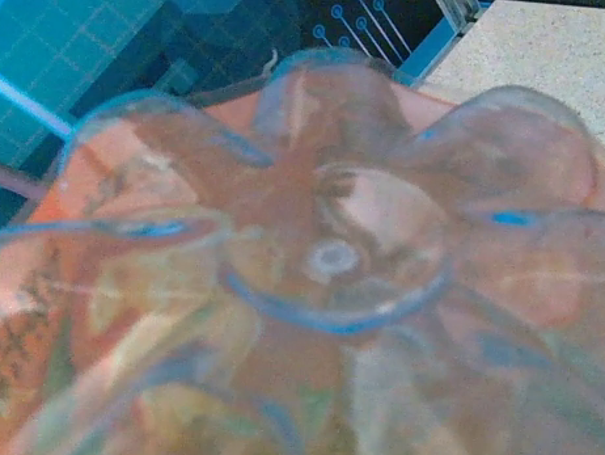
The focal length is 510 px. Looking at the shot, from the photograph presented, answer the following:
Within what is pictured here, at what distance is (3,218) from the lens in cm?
60.6

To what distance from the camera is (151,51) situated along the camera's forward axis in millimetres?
605

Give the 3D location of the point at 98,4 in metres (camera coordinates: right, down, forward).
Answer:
(-0.221, -0.242, 0.562)

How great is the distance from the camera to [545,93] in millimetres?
556

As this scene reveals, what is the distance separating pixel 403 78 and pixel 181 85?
1.102 feet

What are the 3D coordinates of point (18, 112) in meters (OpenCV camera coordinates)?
(-0.309, -0.126, 0.570)

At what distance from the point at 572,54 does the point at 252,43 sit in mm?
384

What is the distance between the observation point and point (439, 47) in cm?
77.6

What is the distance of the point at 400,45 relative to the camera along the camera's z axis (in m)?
0.755

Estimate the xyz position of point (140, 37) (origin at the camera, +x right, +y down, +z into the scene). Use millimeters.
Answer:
(-185, -218, 594)

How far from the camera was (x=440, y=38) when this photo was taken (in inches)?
30.51

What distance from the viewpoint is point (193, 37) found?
2.032ft

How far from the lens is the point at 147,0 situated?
22.89 inches

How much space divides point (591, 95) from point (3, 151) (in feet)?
2.094

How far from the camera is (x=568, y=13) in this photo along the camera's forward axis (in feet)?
1.957

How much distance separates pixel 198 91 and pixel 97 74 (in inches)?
4.65
